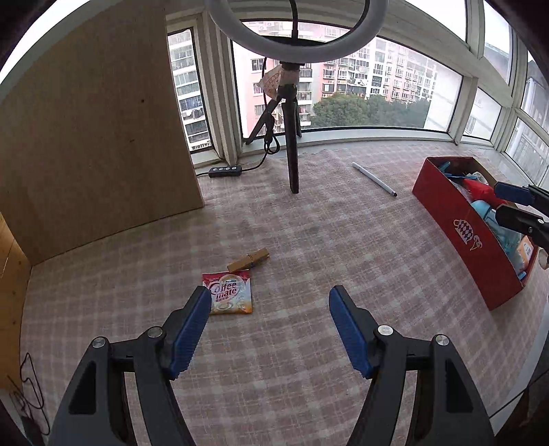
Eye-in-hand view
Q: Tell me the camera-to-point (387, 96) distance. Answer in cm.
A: 44.4 centimeters
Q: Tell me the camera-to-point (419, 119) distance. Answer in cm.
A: 52.2 centimeters
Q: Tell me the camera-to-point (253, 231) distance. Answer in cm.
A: 31.7 centimeters
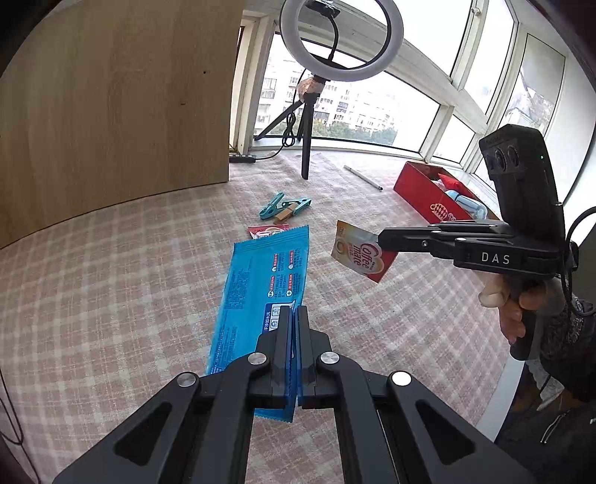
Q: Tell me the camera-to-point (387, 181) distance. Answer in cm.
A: 58.3 centimeters
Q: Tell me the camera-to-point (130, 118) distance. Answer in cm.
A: 23.7 centimeters
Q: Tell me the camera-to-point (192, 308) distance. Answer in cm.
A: 22.5 centimeters
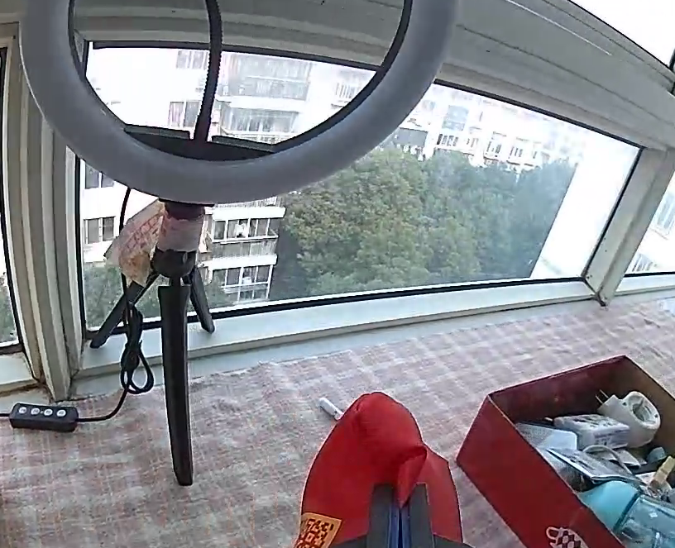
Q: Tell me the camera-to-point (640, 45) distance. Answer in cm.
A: 64.9 centimeters
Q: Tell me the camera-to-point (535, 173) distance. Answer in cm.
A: 69.4 centimeters
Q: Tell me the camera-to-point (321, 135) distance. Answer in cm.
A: 32.2 centimeters
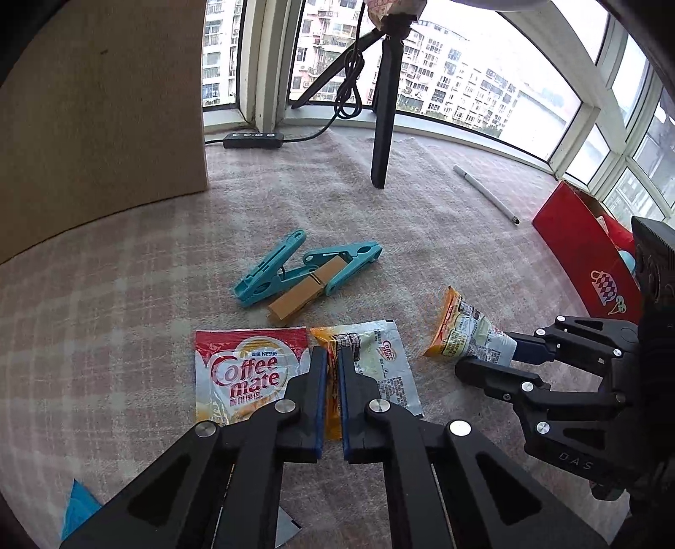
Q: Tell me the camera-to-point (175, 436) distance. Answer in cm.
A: 9.8 centimeters
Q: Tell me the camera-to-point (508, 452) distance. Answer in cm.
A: 11.9 centimeters
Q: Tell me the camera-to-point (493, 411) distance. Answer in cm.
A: 13.5 centimeters
